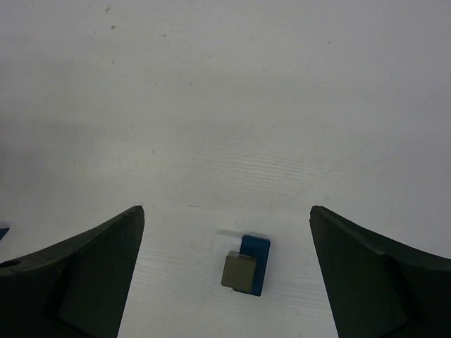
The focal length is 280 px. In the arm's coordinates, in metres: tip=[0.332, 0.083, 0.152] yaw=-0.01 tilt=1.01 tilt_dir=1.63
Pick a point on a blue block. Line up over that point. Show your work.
Blue block: at (254, 246)
Where the gripper would land: (247, 207)
Offset right in the image ~ 0.008 m
Offset up in the image ~ -0.042 m
Image right, in the arm's axes = (cos(yaw), sin(yaw)) = (cos(-0.01), sin(-0.01)) = (1.000, -0.010)
Image up, in the arm's axes = (-sin(yaw), cos(yaw)) = (0.010, 1.000)
Move = offset right * image right + offset up * image up = 0.008 * (1.000, -0.010) + (-0.042) * (0.010, 1.000) = (0.008, -0.042) m
New position = tip + move = (0.332, 0.083) + (0.008, -0.042) = (0.340, 0.041) m
Distance to move = sqrt(0.008**2 + (-0.042)**2) = 0.043 m
Already lined up (within 0.02 m)? 0.043 >= 0.02, so no
